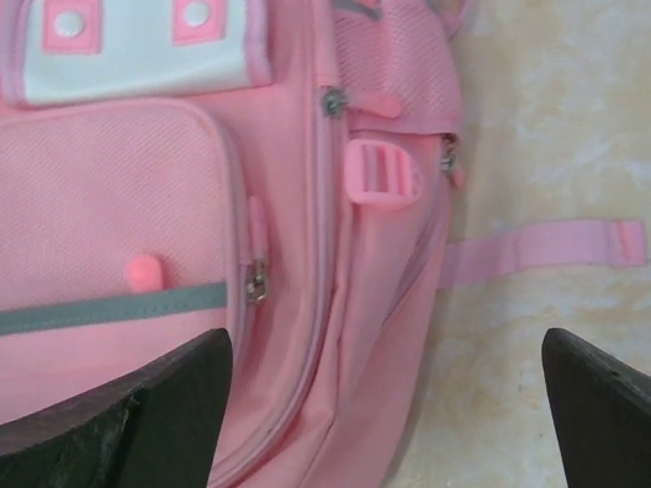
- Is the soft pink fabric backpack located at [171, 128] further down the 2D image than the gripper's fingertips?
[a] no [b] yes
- [a]
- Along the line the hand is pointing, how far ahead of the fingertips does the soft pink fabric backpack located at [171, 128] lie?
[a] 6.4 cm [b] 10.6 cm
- [b]
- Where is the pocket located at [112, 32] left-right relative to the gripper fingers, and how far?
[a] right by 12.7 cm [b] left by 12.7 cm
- [b]
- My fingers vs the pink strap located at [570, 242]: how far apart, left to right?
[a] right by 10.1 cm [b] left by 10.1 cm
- [a]
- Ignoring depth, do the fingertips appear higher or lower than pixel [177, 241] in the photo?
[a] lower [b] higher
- [a]
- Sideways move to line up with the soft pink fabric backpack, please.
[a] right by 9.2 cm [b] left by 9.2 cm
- [b]
